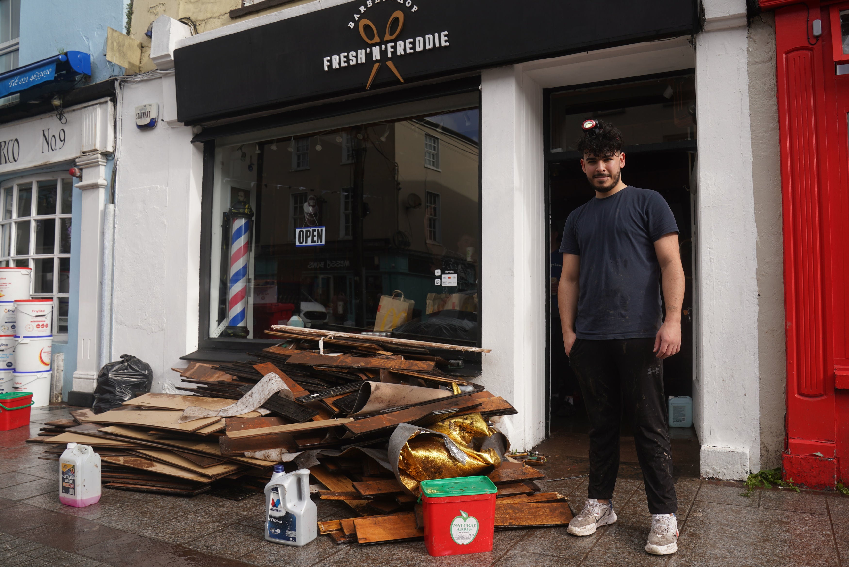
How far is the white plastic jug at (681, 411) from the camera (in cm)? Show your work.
Endpoints: (680, 396), (680, 427)
Actual size ≈ 33.0 cm
Apparent size = 427 - 396 = 31 px
Focal length ≈ 600 px
Depth = focal length × actual size / apparent size = 600 × 33.0 / 31 = 638.7 cm
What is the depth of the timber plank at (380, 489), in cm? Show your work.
Endpoints: (356, 489), (399, 484)
Actual size ≈ 26.1 cm
Apparent size = √((399 - 356)² + (489 - 484)²) = 43 px
Depth = focal length × actual size / apparent size = 600 × 26.1 / 43 = 364.2 cm
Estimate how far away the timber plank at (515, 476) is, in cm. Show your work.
Endpoints: (491, 480), (543, 474)
Actual size ≈ 32.6 cm
Apparent size = √((543 - 491)² + (480 - 474)²) = 52 px
Depth = focal length × actual size / apparent size = 600 × 32.6 / 52 = 376.2 cm
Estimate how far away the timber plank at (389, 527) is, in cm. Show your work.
Endpoints: (357, 536), (423, 529)
Actual size ≈ 37.3 cm
Apparent size = √((423 - 357)² + (536 - 529)²) = 66 px
Depth = focal length × actual size / apparent size = 600 × 37.3 / 66 = 339.1 cm
